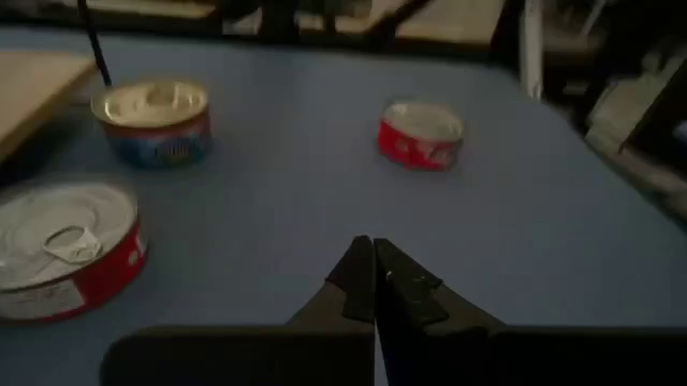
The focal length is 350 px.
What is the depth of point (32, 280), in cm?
16.1
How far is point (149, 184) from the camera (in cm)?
26.3
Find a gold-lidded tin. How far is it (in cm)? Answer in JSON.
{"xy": [151, 113], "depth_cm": 26.9}
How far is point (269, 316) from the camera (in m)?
0.19
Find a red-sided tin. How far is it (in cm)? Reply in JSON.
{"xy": [421, 128], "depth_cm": 31.9}
